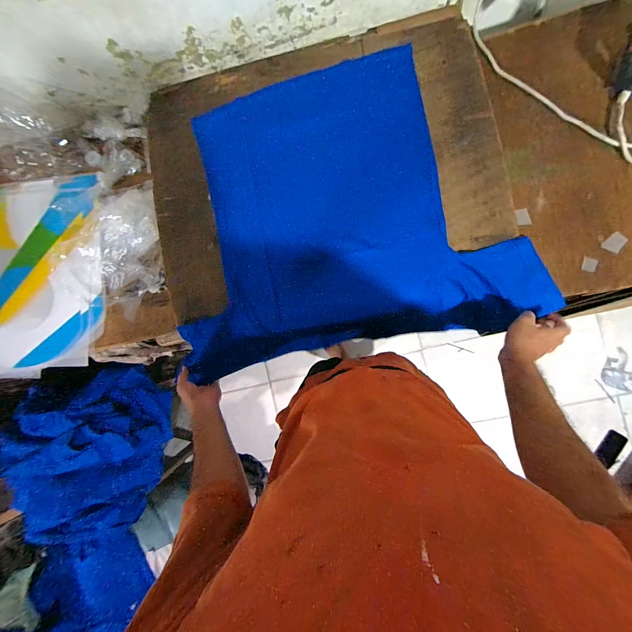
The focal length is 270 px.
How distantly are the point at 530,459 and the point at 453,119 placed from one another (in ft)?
2.15

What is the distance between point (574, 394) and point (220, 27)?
6.405 ft

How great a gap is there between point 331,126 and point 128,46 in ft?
1.53

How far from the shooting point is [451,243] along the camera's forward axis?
1.883ft

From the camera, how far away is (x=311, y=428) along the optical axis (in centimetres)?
32.6

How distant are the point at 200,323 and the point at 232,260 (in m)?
0.17

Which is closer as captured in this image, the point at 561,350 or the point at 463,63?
the point at 463,63

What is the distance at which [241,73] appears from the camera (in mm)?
656

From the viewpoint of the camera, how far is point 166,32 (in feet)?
1.90

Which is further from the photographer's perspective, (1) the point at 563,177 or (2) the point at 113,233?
(2) the point at 113,233

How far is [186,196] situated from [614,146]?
0.91m

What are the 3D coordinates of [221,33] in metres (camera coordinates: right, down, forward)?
(-0.210, -0.627, 0.601)

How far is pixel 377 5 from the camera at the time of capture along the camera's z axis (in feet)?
2.04

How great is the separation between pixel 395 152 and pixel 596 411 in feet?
5.15

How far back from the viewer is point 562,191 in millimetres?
547

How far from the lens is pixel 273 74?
63.9cm

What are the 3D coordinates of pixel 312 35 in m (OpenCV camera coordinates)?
(-0.008, -0.670, 0.646)

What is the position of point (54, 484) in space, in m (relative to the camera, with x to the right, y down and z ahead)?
(-0.706, 0.455, 0.732)

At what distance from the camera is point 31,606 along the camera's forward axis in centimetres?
90.1

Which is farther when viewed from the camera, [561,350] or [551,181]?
[561,350]

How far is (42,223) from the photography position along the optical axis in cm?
72.1
